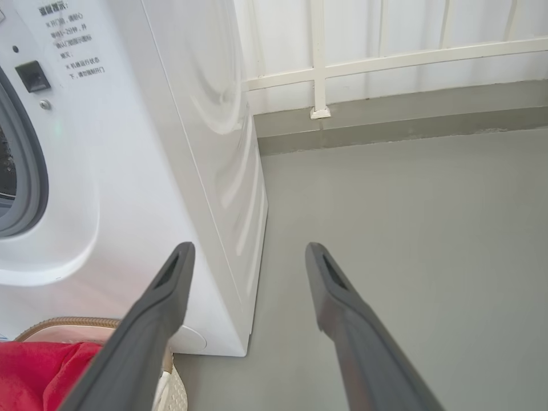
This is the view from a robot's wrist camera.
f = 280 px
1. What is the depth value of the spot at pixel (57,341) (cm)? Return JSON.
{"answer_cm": 40.2}
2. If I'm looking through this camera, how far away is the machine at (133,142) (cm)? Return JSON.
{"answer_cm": 22.0}
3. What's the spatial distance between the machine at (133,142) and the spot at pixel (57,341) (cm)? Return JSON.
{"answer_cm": 40.3}
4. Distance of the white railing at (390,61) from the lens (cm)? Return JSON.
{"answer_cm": 104.3}
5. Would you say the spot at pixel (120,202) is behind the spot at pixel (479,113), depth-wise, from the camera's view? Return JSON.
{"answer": false}
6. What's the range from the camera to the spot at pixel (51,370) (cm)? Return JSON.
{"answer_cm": 34.7}
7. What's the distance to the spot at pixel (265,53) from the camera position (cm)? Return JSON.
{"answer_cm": 106.4}
